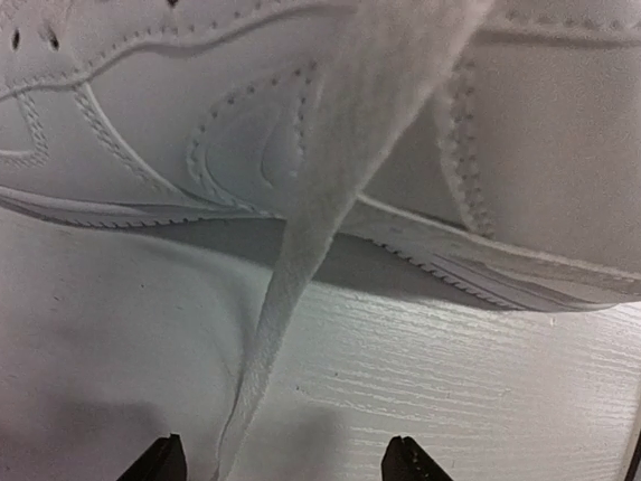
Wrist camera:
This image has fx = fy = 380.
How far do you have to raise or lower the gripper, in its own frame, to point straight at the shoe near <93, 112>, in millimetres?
86 millimetres up
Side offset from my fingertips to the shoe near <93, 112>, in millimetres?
38 millimetres to the left
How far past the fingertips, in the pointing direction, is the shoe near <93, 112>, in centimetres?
0.7 centimetres
